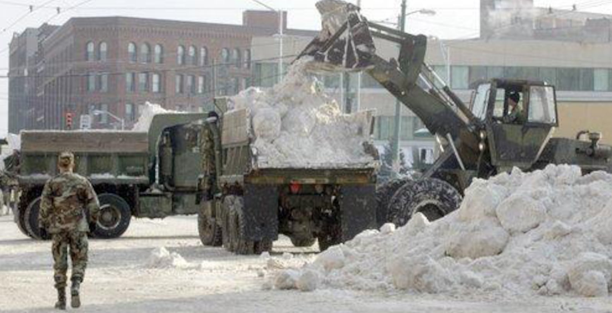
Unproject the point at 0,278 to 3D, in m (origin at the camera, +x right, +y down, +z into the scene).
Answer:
(-4.15, 1.66, 18.25)

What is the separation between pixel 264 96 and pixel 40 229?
7.27 m

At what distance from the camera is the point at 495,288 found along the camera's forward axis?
15187mm

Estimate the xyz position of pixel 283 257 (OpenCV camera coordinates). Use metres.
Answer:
(-0.37, 1.63, 21.58)

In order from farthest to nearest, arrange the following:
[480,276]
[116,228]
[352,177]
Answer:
[116,228]
[352,177]
[480,276]

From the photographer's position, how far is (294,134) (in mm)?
22922

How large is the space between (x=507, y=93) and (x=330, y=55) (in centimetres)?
334

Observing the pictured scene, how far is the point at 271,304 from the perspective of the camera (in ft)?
46.5

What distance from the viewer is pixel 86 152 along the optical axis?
29877 mm

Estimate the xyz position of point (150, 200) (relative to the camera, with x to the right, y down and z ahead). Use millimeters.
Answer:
(-3535, 1003, 30548)

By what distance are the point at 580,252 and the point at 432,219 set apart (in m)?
7.92

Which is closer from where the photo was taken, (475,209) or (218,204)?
(475,209)

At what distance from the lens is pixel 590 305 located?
13897 millimetres

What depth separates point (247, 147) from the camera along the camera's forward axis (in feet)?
74.1

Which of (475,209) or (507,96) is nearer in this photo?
(475,209)

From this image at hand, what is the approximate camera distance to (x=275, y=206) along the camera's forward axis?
22.5 metres

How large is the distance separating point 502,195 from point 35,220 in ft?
48.0

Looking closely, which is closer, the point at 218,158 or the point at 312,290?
the point at 312,290

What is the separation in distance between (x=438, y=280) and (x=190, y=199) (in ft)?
52.1

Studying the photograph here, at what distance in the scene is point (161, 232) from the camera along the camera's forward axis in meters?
33.9

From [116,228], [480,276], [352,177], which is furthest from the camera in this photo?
[116,228]

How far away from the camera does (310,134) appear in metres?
23.1

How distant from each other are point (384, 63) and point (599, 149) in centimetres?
443
